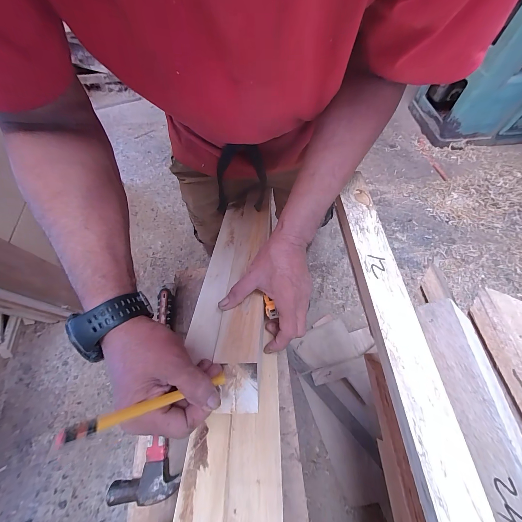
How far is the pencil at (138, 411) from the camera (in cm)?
22.5
